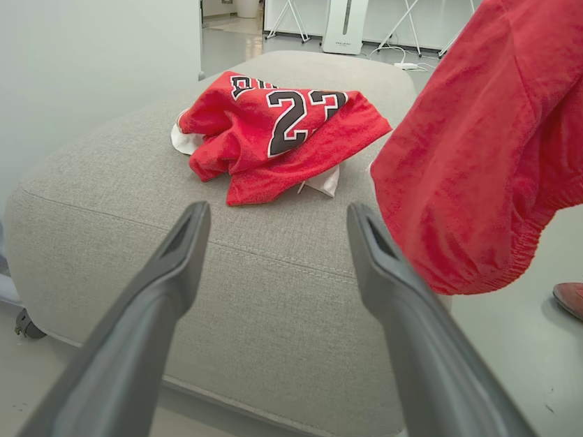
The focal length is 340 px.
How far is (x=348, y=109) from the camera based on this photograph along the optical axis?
366 millimetres

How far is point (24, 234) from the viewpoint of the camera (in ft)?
1.238

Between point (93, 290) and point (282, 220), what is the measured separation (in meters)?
0.226

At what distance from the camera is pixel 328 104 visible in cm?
34.8

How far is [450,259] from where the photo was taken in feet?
0.677

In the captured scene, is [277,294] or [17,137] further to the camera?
[17,137]

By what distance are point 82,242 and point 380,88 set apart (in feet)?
2.313

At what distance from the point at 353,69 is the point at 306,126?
0.689 metres

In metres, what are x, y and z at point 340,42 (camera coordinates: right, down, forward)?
(0.428, -1.520, 2.893)

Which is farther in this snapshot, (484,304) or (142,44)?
(142,44)

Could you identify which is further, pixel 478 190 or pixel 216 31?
pixel 216 31

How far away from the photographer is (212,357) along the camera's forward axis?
370mm

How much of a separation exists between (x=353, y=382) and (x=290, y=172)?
21.5cm

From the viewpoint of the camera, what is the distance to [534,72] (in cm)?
16.5

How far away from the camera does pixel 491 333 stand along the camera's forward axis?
0.676 meters

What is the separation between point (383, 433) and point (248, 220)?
0.934 ft

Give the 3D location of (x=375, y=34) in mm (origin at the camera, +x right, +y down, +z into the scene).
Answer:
(803, -1736, 3173)

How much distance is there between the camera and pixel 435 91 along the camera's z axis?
20.6 centimetres

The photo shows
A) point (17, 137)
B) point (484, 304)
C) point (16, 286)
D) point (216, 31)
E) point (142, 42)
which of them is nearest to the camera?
point (16, 286)

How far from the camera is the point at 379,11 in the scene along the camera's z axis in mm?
3052

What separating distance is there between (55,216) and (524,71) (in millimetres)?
431

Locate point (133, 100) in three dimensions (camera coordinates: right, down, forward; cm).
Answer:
(-44.3, -33.1, 91.5)

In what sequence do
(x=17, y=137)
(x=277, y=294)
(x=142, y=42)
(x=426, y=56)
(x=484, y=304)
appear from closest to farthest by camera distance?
(x=277, y=294) < (x=17, y=137) < (x=484, y=304) < (x=142, y=42) < (x=426, y=56)
